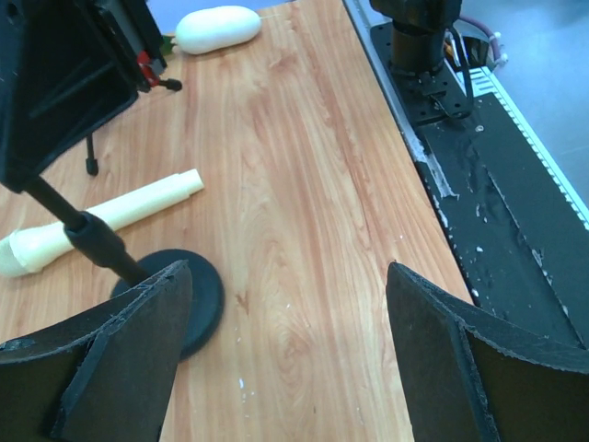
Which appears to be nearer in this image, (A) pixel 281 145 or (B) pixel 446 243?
(B) pixel 446 243

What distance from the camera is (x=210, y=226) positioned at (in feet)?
1.426

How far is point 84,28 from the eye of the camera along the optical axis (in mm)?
179

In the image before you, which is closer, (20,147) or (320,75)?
(20,147)

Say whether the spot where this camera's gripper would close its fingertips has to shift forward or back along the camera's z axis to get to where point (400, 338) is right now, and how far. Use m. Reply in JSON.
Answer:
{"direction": "back", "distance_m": 0.020}

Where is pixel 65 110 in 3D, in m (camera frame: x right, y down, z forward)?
(-0.112, -0.055, 0.194)

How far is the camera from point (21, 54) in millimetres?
165

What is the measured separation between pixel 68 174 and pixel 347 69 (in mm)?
395

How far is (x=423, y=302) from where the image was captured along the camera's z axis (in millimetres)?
109

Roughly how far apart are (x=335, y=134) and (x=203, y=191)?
0.557 feet

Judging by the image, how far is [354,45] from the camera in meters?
0.565

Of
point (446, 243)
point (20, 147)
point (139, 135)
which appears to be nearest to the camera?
point (20, 147)

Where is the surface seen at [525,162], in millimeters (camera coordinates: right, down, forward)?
(236, -60, 406)

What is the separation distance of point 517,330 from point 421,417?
39 mm

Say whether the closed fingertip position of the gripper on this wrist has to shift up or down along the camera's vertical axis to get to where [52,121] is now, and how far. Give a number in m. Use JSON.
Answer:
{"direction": "up", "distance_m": 0.067}

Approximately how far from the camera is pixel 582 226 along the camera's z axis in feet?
1.181

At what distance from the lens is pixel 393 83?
499mm

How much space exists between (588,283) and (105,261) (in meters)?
0.382

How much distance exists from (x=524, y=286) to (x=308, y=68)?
38.6 cm

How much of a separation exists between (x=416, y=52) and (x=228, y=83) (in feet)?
0.838

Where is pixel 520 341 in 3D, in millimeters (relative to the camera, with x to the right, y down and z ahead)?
(47, 25, 82)

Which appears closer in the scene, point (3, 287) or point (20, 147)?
point (20, 147)

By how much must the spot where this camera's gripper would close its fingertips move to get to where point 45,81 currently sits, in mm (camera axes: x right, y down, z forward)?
(-111, -83, 31)

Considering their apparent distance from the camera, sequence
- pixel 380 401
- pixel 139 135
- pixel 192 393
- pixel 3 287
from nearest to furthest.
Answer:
pixel 380 401
pixel 192 393
pixel 3 287
pixel 139 135

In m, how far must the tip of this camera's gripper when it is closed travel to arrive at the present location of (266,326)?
0.229

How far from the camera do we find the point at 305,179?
1.471 feet

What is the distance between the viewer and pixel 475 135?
0.435 metres
